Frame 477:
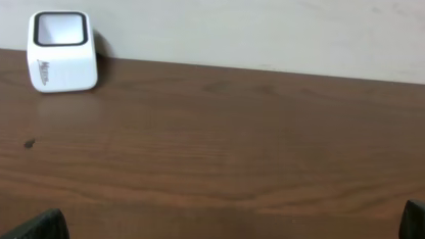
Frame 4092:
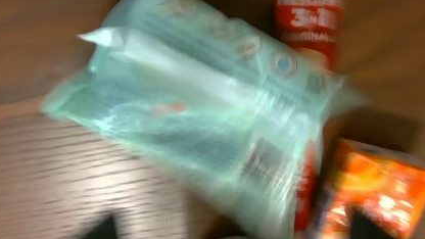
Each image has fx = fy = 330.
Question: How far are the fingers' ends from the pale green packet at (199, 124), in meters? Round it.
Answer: 0.07 metres

